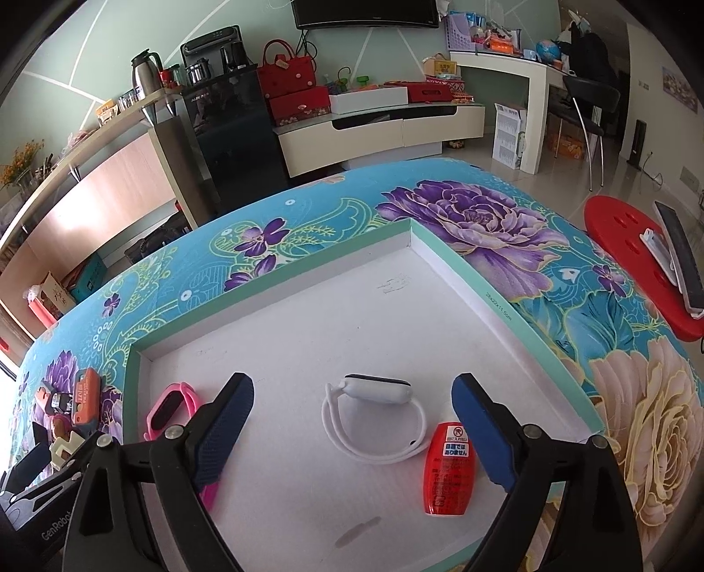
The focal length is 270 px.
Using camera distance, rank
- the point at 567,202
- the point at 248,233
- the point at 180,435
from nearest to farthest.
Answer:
the point at 180,435, the point at 248,233, the point at 567,202

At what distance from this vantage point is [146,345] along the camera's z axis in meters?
0.195

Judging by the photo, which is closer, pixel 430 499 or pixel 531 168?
pixel 430 499

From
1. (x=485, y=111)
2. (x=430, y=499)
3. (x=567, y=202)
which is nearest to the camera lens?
(x=430, y=499)

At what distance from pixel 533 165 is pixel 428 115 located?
0.703 m

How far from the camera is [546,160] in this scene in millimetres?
1398

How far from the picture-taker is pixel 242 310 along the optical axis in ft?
0.721

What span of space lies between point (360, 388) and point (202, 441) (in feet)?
0.283

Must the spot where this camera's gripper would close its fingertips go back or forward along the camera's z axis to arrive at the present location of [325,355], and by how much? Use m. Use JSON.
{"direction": "forward", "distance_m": 0.059}

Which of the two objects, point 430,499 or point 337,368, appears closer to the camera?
point 430,499

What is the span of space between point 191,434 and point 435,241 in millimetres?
210

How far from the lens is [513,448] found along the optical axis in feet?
0.197

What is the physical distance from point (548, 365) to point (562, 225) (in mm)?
217

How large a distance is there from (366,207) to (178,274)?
24.1 centimetres

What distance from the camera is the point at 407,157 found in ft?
4.504

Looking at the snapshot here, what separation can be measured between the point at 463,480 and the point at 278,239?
278 millimetres

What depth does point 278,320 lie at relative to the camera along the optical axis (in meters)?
0.215

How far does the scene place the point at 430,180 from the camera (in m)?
0.328

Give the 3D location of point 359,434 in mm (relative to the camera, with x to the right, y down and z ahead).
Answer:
(5, 79, 149)

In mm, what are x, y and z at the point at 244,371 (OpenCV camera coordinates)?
(-80, 52, 189)

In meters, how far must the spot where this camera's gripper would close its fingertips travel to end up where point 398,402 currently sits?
0.028

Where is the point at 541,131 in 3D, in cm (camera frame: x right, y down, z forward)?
(109.6, -98.3, 101.7)

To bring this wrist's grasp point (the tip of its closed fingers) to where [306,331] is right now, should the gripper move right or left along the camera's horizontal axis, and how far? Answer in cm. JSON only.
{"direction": "left", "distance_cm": 3.5}

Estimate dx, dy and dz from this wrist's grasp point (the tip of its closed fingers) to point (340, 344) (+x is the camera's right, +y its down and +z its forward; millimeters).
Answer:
(-8, -7, 64)

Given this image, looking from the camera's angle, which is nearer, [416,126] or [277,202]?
[277,202]

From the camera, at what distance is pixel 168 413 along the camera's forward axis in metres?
0.161

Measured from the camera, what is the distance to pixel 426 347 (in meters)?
0.181
